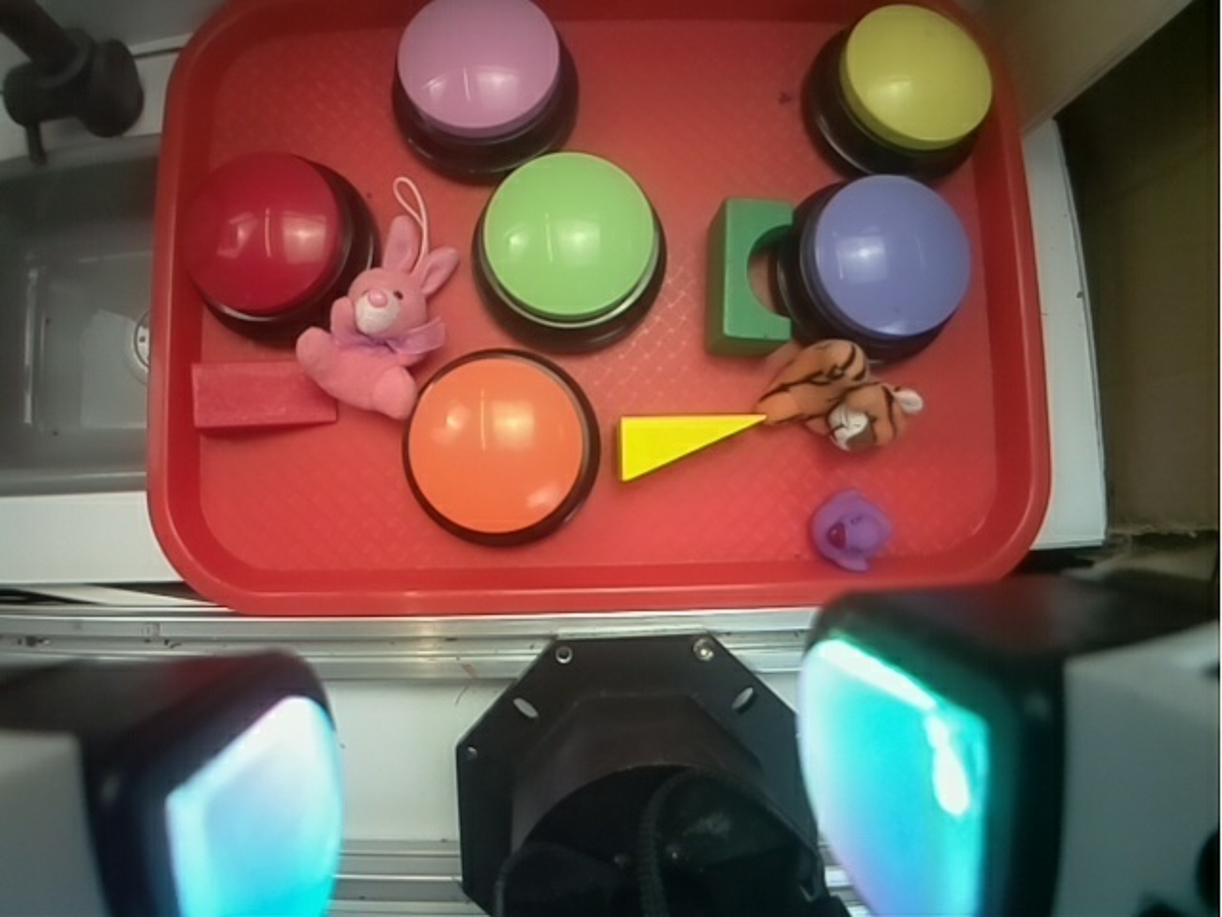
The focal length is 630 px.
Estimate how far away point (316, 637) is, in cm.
27.3
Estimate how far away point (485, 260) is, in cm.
25.8
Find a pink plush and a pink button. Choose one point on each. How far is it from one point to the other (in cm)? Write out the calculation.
Pink plush: pixel (384, 333), depth ≈ 25.2 cm
Pink button: pixel (478, 58), depth ≈ 25.4 cm
Difference across the image ≈ 12.2 cm
Depth difference = 25.4 - 25.2 = 0.2 cm
Total distance = sqrt(difference across the image^2 + depth difference^2) = sqrt(12.2^2 + 0.2^2) = 12.2 cm
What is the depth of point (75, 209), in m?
0.286
